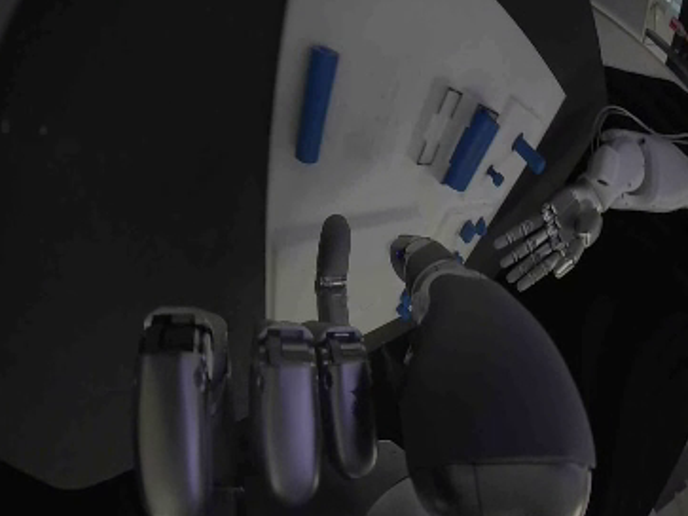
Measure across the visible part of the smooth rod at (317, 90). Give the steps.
True span ≈ 5.0 cm
Opposite edges: (305, 162), (325, 46)
Span in pixels = √((325 - 305)² + (162 - 46)²) = 118 px
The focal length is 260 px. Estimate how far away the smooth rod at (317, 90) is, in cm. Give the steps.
Distance = focal length · true span / span in pixels = 260 · 5.0 / 118 = 11.0 cm
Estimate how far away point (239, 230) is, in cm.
15.7
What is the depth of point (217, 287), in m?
0.175
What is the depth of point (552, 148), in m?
0.376
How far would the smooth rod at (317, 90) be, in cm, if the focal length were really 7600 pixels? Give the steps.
Distance = focal length · true span / span in pixels = 7600 · 5.0 / 118 = 322.0 cm
